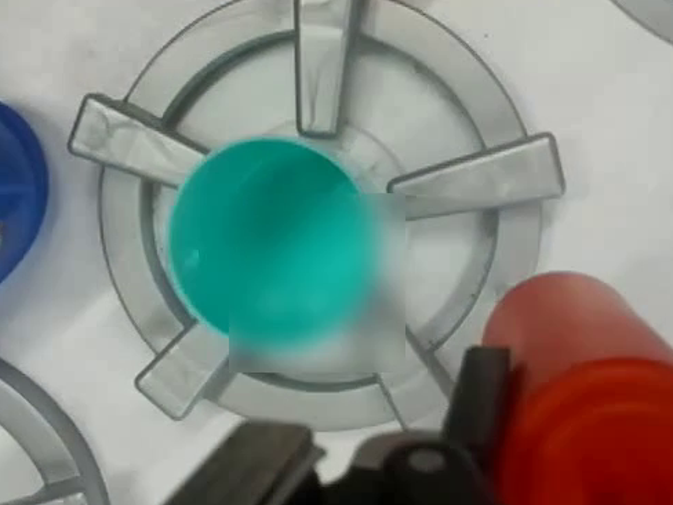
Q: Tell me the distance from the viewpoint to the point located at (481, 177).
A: ~10.8 in.
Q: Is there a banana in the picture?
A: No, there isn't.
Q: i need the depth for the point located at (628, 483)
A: ~5.3 in.
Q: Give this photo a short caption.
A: Colourful round objects and grey rings
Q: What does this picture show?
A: A teal cup-like object sits on a grey ring with flat spokes on a white surface, with a red object and a dark gripper in the foreground.
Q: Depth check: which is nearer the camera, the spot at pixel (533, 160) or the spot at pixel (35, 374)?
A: The spot at pixel (533, 160).
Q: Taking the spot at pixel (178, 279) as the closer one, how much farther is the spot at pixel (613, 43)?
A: ~2.2 in.
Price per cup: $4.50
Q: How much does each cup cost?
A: Each cup costs $4.50.
